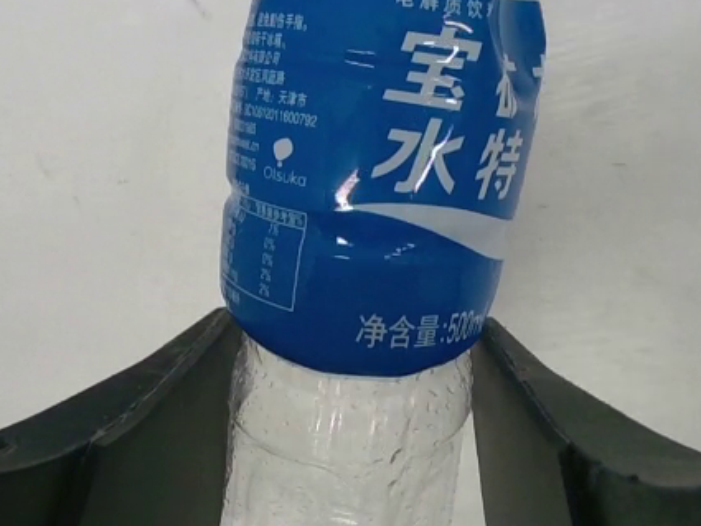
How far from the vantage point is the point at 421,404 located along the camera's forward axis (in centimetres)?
12.6

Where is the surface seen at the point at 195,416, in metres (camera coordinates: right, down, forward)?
(-0.026, 0.026, 0.109)

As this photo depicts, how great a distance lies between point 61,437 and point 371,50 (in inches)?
2.82

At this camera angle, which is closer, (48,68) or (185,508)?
(185,508)

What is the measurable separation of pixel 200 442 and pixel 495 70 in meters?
0.082

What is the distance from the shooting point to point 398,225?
112mm

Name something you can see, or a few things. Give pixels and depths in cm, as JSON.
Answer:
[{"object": "blue label", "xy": [381, 167], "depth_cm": 10.9}]

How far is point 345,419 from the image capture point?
0.405ft

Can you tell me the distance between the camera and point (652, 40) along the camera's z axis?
24.4 centimetres

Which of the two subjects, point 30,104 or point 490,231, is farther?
point 30,104

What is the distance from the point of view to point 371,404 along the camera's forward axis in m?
0.123

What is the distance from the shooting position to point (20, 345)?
1.087 feet

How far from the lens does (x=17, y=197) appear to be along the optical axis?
1.035 ft

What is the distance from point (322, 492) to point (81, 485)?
65 millimetres

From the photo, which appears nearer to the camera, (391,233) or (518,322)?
(391,233)

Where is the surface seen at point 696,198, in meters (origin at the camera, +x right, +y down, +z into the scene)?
(0.138, -0.026, 0.251)

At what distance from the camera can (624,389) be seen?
0.890 feet

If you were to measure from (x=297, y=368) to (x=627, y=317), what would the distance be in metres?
0.191
